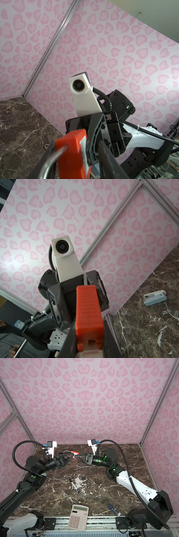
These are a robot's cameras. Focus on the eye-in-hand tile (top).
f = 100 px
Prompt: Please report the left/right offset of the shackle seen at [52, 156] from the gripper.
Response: 0.017 meters to the left

